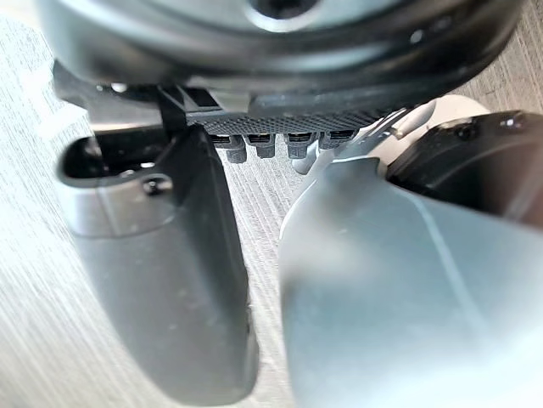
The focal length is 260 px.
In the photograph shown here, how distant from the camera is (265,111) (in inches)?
2.46

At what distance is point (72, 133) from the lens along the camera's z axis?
647 mm

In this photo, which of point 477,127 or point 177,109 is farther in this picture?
point 477,127

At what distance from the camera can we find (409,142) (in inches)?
3.73

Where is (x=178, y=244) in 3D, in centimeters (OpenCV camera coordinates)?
(-1.8, 0.7, 4.7)

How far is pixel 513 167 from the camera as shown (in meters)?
0.072

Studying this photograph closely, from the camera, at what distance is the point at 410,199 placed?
0.214 feet

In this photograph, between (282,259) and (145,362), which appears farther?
(282,259)

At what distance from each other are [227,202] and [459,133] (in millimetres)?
76

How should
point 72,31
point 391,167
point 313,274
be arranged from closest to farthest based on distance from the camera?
point 72,31
point 313,274
point 391,167

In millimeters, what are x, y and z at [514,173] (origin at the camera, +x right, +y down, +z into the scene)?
(67, -10, 72)

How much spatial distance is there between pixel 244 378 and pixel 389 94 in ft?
0.254

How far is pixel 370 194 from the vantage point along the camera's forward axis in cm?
7.2

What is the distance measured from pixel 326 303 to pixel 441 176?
0.187ft

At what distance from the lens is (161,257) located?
0.047 m

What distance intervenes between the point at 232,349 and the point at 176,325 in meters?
0.016

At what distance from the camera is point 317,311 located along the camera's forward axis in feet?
0.184

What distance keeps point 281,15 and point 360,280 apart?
0.051m

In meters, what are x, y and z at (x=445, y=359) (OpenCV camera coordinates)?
(0.032, 0.029, 0.048)

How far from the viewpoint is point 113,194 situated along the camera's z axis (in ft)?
0.135

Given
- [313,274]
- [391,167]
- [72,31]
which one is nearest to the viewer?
[72,31]

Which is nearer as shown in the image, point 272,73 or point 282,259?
point 272,73

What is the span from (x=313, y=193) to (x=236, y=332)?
7.2 centimetres
